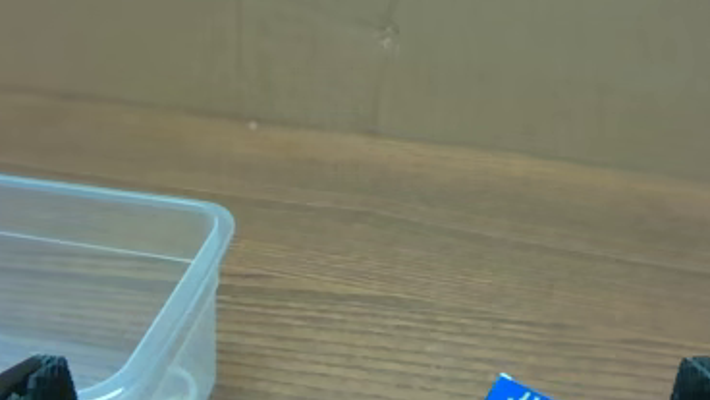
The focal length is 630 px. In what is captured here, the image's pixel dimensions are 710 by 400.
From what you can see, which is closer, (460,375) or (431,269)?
(460,375)

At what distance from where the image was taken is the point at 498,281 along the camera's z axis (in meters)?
0.44

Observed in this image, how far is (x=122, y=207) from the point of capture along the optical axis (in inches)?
12.34

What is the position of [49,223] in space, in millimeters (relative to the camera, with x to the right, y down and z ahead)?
(-159, 12, 327)

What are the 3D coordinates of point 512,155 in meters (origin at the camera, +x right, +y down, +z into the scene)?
(0.157, -0.045, 0.619)

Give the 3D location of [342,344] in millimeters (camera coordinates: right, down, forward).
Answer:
(-7, 84, 374)

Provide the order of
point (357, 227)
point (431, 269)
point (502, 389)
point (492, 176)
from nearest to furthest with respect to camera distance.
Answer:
point (502, 389) → point (431, 269) → point (357, 227) → point (492, 176)

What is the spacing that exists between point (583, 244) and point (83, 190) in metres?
0.36

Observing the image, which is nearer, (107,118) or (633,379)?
(633,379)

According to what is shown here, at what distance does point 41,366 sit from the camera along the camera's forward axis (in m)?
0.09

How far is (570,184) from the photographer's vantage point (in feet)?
1.87

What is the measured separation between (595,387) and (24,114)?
0.59 m

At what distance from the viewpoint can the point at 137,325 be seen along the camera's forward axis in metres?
0.35

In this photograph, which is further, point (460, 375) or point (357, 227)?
point (357, 227)

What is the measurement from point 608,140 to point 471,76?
0.485 ft

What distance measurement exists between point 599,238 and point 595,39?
195 millimetres

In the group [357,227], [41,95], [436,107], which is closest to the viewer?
[357,227]

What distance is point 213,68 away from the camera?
0.65 metres

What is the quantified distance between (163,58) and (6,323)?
14.21 inches

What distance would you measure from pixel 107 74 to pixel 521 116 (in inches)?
17.45

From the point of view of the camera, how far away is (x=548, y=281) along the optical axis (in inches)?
17.28

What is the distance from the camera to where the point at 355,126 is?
25.61 inches

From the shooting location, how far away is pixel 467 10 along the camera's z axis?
57.6cm
